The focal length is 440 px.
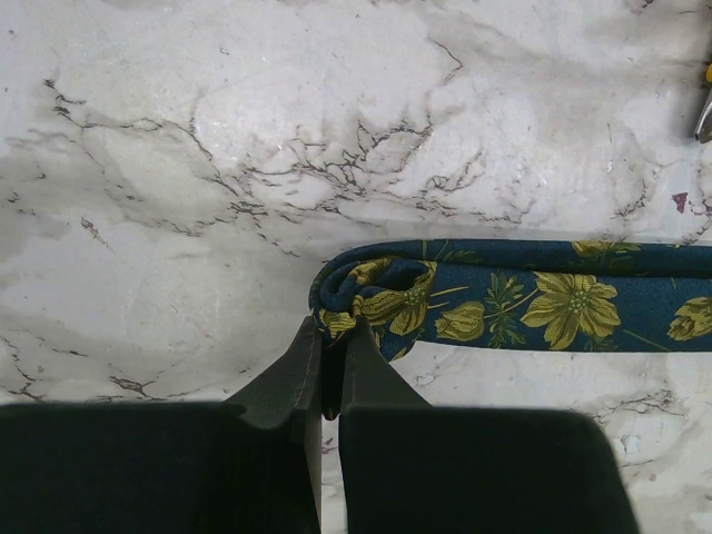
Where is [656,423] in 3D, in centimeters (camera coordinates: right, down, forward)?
(14.8, 7.5, 21.5)

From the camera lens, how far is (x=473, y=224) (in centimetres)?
18.7

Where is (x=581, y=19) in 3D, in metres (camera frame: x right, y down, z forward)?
(0.091, -0.103, 0.176)

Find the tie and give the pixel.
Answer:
(534,295)

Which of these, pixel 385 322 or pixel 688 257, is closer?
pixel 385 322

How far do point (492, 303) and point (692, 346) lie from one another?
4.04 inches

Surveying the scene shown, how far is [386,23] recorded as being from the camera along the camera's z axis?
169 mm

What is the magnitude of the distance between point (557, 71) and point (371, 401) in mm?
167

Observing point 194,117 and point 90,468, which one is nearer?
point 90,468

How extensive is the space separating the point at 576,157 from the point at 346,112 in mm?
101

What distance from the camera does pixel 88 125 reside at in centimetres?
16.6

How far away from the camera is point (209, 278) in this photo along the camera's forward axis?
18.1 cm

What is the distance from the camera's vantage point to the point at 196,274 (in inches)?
7.09

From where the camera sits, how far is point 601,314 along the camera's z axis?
178 millimetres

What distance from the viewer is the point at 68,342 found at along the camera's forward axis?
7.08 inches

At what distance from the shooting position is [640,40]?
18.0 centimetres

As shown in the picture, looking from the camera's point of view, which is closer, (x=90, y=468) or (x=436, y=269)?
(x=90, y=468)

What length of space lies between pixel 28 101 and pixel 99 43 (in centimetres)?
3.5
